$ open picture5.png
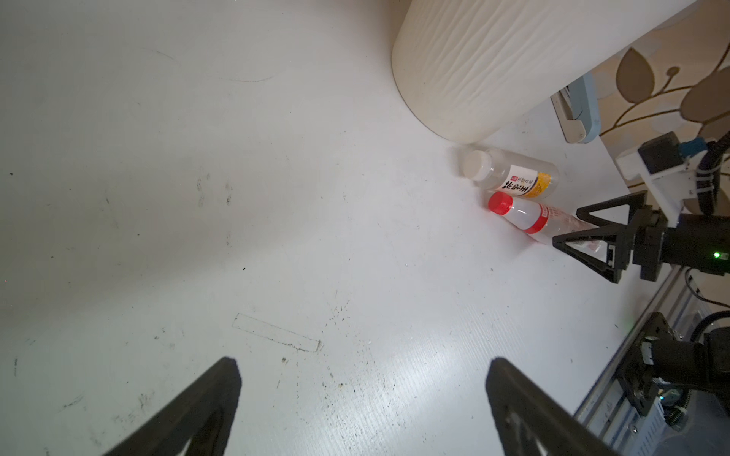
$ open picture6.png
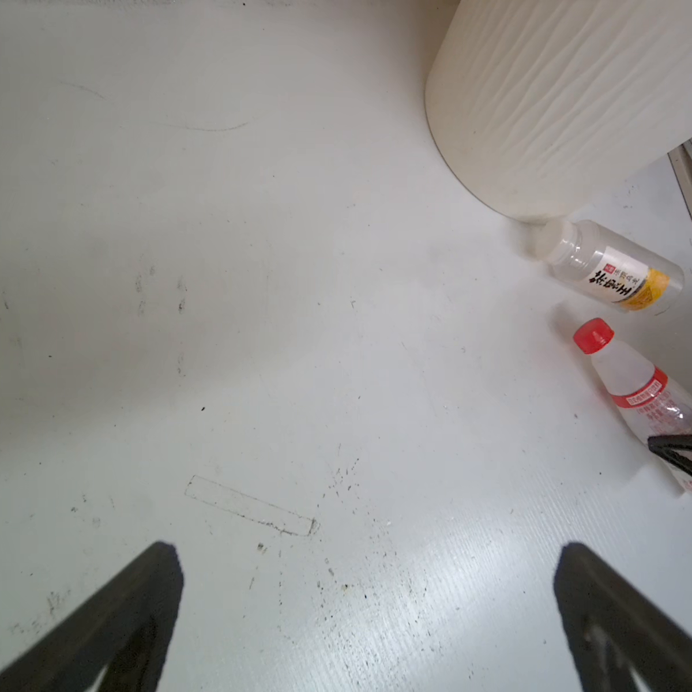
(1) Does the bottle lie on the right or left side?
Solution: right
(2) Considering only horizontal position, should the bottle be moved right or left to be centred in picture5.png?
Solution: left
